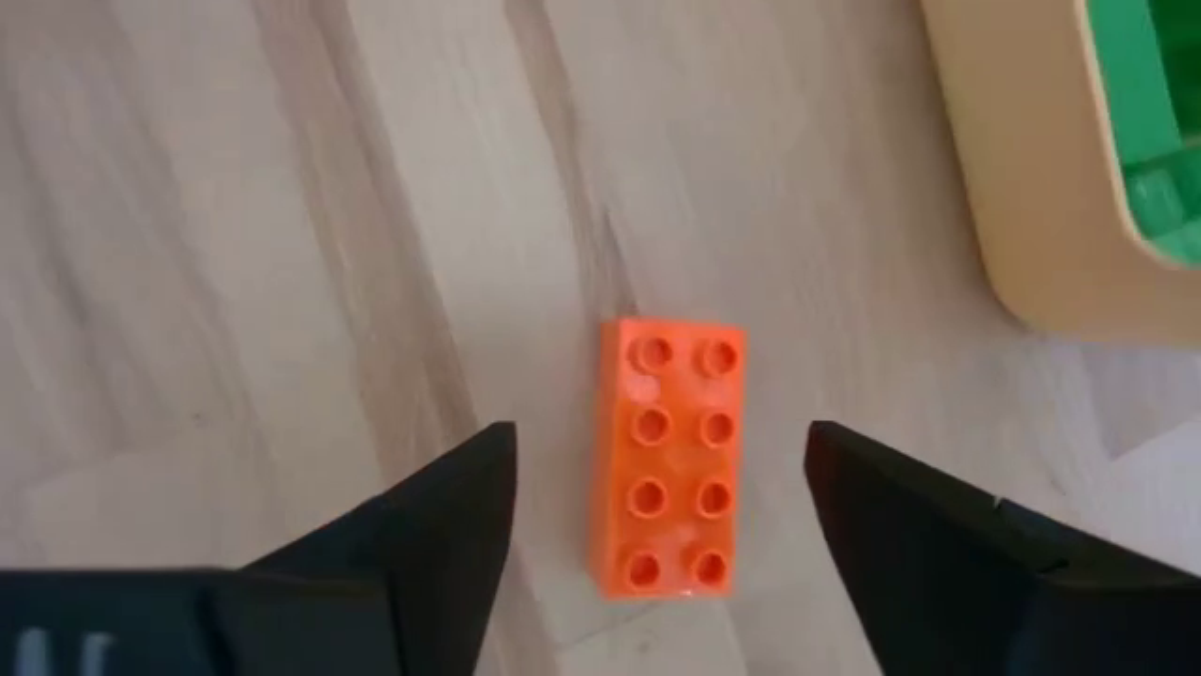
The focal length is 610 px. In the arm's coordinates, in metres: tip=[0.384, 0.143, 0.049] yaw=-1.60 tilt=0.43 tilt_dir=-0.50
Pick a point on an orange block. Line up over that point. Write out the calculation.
Orange block: at (668, 404)
Going straight down, the gripper lands at: (626, 427)
Offset right in the picture ≈ 0.011 m
Offset up in the picture ≈ 0.005 m
Picture right, in the arm's axes = (cos(yaw), sin(yaw)) = (cos(-1.60), sin(-1.60)) = (-0.029, -1.000)
Picture up, in the arm's axes = (-sin(yaw), cos(yaw)) = (1.000, -0.029)
Move = offset right · picture right + offset up · picture up = 0.011 · (-0.029, -1.000) + 0.005 · (1.000, -0.029) = (0.005, -0.011) m
New position = tip + move = (0.384, 0.143) + (0.005, -0.011) = (0.389, 0.132) m
Distance to move = √(0.005² + (-0.011)²) = 0.012 m
Lined up already (within 0.02 m)? 0.012 < 0.02, so yes
